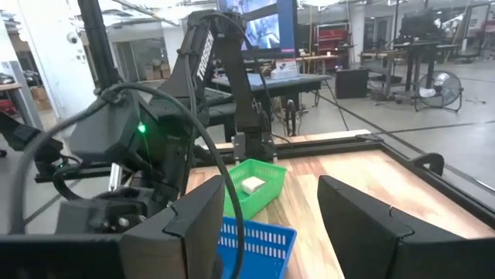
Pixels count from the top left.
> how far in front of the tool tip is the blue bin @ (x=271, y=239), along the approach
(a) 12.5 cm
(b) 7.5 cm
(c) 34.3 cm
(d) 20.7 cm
d
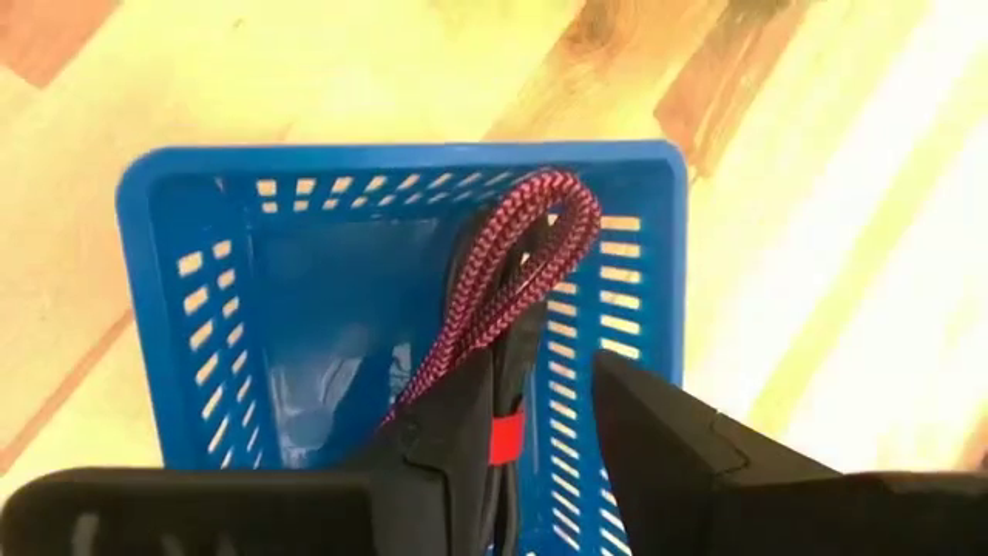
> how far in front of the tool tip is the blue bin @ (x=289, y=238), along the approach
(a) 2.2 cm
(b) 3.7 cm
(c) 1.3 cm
b
